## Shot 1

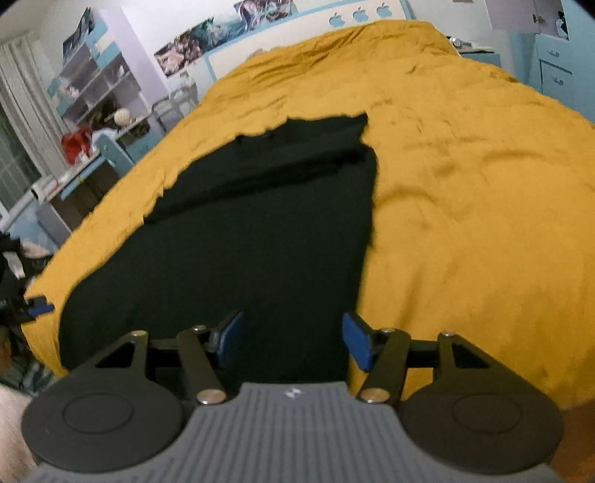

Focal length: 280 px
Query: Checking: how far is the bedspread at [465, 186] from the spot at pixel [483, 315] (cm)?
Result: The distance is about 16.9 cm.
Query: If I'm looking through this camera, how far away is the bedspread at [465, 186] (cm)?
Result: I'd estimate 26.8 cm.
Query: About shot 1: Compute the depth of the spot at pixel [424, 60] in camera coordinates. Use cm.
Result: About 85.9 cm from the camera.
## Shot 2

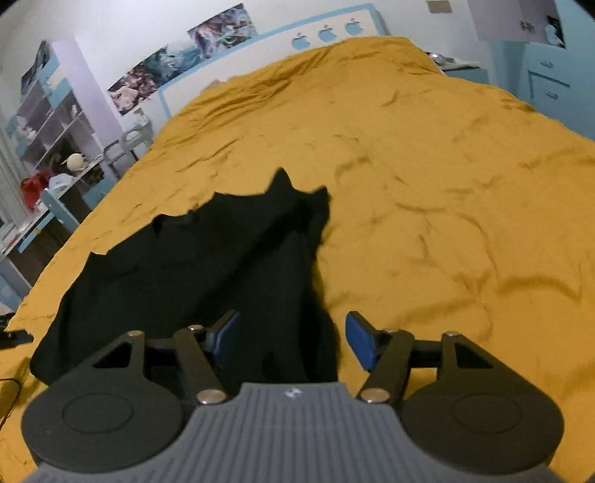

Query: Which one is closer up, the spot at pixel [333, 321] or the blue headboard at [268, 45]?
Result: The spot at pixel [333, 321], it seems.
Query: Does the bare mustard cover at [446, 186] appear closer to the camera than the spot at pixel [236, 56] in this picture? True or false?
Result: True.
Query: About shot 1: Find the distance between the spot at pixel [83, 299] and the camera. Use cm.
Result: The spot at pixel [83, 299] sits about 39.2 cm away.
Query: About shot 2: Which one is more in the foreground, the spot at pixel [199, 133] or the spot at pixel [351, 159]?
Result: It looks like the spot at pixel [351, 159] is nearer.
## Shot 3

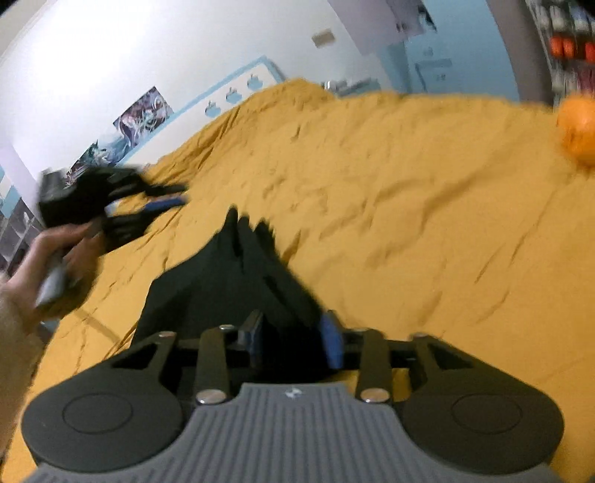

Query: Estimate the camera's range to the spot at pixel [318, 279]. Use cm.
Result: 26.1 cm.
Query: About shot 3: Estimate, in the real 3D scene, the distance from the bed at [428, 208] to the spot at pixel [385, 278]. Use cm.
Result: roughly 9.1 cm
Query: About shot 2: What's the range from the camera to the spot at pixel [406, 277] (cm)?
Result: Roughly 21.7 cm from the viewpoint.
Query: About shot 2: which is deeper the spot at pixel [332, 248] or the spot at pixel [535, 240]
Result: It's the spot at pixel [332, 248].
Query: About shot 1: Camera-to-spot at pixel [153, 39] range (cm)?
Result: The spot at pixel [153, 39] sits about 170.3 cm away.
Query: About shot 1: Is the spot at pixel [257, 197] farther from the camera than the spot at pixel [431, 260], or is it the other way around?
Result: The spot at pixel [257, 197], by depth.
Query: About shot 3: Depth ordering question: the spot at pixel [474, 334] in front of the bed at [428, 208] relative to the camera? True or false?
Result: True.
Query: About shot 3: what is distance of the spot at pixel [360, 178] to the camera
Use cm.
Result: Approximately 38.8 cm.
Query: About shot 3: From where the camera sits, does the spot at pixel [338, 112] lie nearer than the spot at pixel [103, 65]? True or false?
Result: True.
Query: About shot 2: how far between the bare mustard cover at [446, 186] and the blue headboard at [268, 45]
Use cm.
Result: Around 168.6 cm.
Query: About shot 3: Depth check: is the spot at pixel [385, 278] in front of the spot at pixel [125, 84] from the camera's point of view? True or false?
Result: True.
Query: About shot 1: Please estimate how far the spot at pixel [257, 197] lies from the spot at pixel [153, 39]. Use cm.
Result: Roughly 251.5 cm.
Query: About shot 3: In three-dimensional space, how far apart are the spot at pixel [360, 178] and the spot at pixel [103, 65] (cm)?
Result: 221.9 cm
